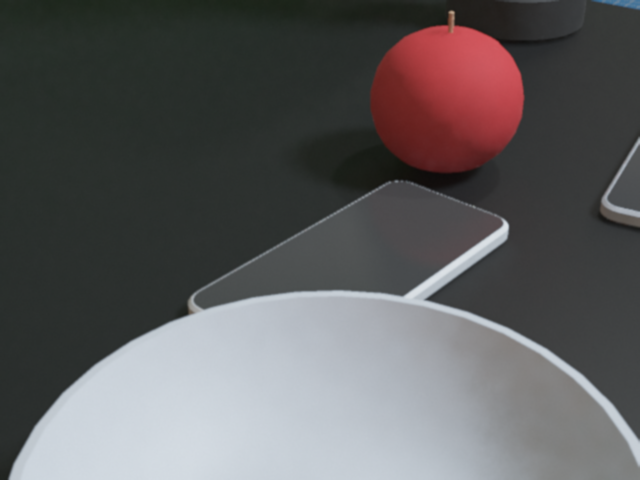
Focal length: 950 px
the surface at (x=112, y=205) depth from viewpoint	0.475 m.
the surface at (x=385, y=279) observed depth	0.400 m.
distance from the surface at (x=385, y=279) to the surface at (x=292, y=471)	0.114 m.
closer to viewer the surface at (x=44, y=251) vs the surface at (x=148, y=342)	The surface at (x=148, y=342).
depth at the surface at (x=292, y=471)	0.310 m.
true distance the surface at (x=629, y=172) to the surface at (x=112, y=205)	0.263 m.
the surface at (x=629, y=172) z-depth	0.482 m.
